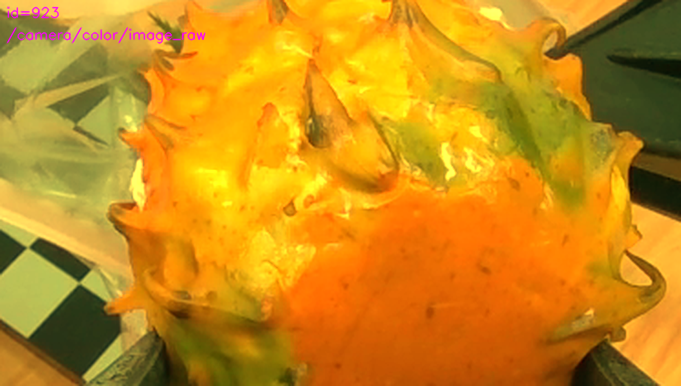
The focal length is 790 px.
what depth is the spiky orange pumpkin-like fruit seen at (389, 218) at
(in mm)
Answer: 108
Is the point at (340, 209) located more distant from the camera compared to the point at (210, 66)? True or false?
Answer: false
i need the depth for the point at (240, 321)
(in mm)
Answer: 111
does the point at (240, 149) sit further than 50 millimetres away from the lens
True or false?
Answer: true
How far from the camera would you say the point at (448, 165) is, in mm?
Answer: 110
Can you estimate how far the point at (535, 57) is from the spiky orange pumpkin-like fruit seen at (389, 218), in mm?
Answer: 42
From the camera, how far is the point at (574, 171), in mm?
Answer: 119
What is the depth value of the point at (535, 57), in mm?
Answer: 129
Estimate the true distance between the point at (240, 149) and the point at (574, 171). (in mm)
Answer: 50
